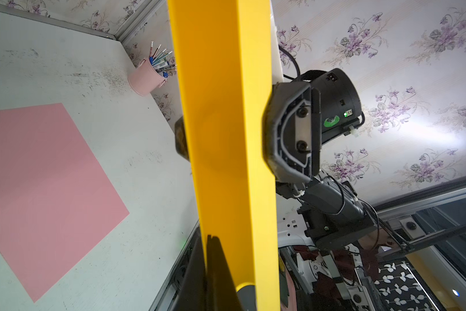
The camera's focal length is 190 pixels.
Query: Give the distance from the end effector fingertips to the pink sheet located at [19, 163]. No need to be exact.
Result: 42 centimeters
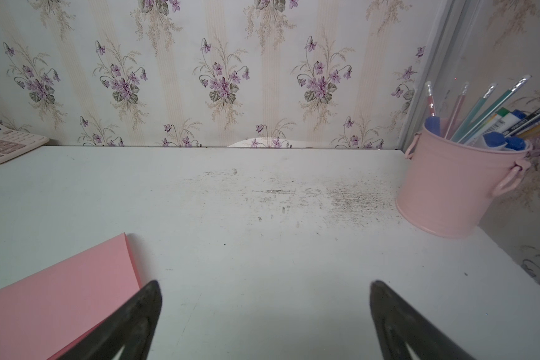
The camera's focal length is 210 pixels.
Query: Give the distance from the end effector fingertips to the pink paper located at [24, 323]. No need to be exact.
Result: 26 centimeters
